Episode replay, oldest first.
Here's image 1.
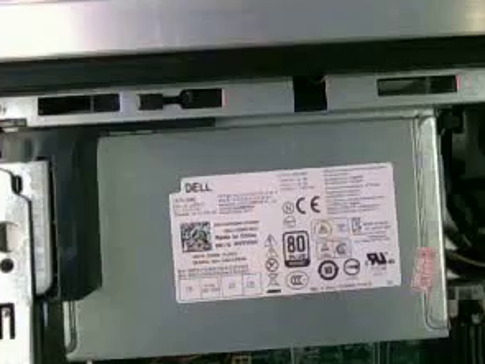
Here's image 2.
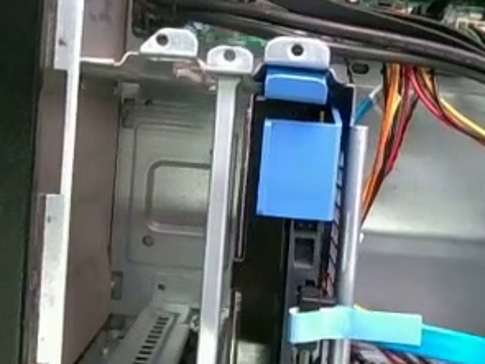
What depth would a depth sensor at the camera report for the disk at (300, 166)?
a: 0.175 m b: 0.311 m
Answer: a
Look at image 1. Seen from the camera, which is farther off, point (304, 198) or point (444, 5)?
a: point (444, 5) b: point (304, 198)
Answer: a
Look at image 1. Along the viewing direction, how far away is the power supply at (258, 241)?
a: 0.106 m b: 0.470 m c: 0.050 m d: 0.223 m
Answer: d
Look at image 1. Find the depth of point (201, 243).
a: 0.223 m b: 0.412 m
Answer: a
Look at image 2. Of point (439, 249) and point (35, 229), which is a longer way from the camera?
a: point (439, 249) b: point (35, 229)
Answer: a
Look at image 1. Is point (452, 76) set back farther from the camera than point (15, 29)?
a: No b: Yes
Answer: a
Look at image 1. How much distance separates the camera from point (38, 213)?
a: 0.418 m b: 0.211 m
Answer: b
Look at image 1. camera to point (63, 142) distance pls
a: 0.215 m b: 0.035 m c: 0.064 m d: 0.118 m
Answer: a
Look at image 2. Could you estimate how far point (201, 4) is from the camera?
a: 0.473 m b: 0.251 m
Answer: b
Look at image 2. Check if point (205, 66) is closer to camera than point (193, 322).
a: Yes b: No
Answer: a
